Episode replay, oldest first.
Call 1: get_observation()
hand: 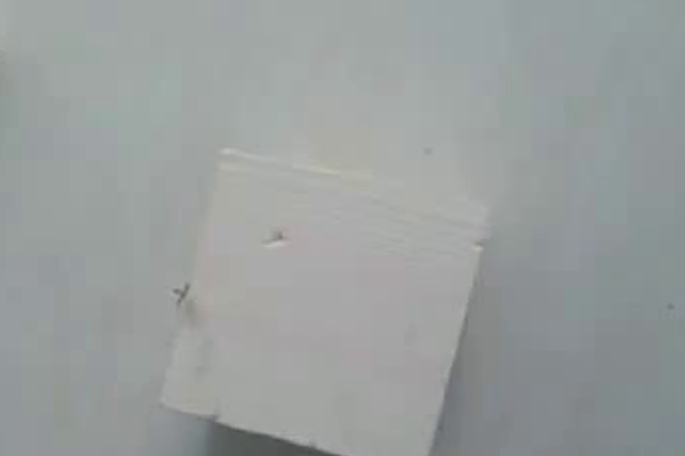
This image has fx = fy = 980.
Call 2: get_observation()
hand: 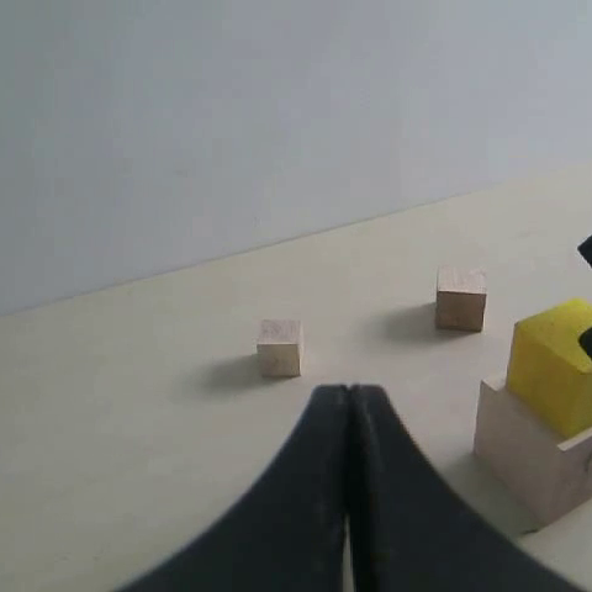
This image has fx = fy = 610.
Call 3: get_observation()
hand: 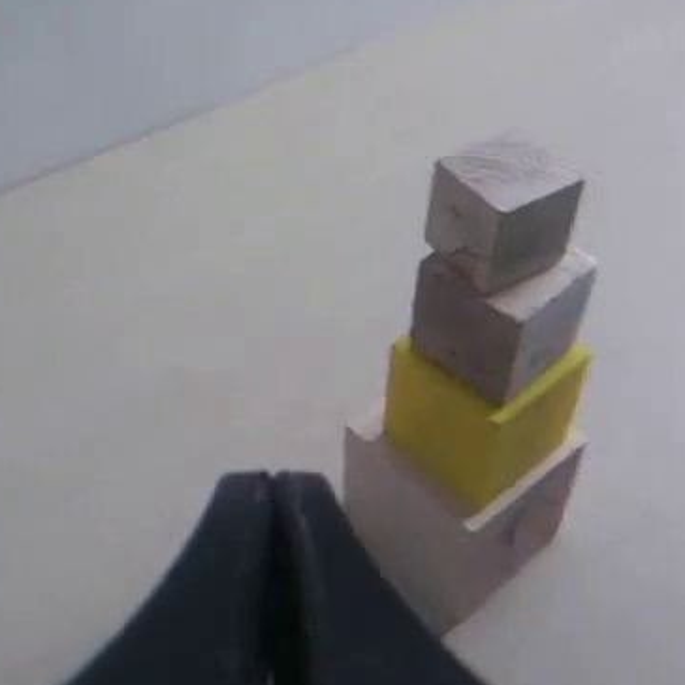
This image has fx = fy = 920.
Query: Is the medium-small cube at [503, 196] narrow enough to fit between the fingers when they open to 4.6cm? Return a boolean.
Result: False
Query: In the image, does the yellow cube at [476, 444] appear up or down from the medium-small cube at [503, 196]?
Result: Down.
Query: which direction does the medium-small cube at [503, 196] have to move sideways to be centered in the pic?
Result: Left.
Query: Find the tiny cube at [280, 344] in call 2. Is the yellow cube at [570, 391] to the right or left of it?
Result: Right.
